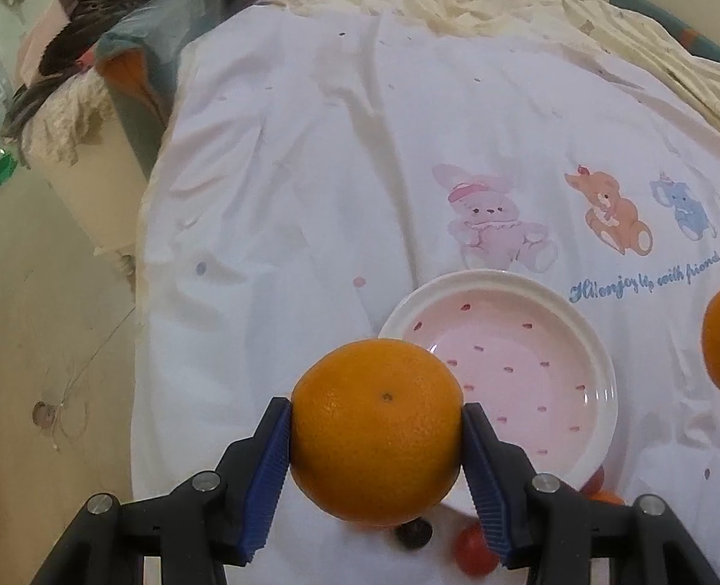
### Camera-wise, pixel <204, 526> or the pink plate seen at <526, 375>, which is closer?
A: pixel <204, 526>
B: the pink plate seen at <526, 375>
A: pixel <204, 526>

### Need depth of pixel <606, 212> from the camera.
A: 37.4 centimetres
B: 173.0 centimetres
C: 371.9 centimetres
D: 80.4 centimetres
A: 37.4 centimetres

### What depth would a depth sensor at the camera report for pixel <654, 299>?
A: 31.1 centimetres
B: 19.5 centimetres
A: 31.1 centimetres

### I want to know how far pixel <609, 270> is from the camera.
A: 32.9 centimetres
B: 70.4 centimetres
A: 32.9 centimetres

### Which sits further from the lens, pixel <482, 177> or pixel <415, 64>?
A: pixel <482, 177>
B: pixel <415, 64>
B: pixel <415, 64>

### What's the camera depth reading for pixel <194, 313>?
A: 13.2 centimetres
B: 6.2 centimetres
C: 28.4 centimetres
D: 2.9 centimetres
C: 28.4 centimetres

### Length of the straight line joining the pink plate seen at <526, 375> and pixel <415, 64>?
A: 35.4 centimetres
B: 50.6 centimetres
B: 50.6 centimetres

